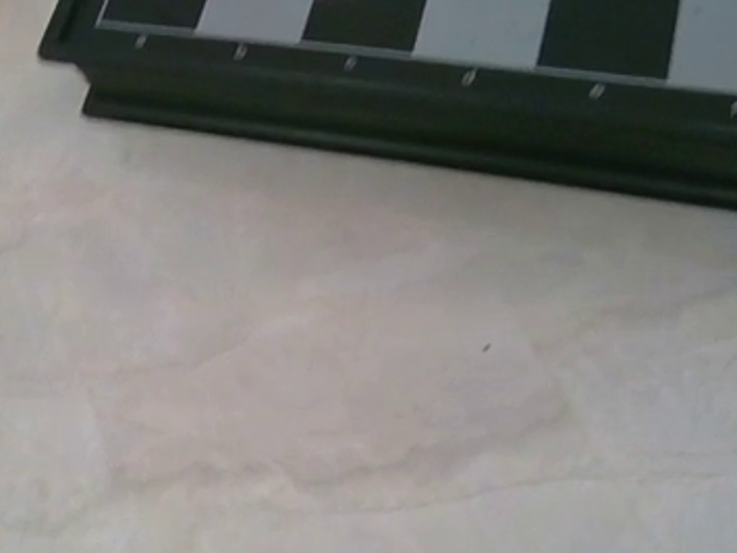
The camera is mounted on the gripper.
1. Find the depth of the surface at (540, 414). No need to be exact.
11 in
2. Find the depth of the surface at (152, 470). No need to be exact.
11 in
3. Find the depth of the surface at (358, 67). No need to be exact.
11 in
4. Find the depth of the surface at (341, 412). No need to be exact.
11 in
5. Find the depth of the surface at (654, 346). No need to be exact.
11 in
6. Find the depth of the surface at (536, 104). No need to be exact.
10 in
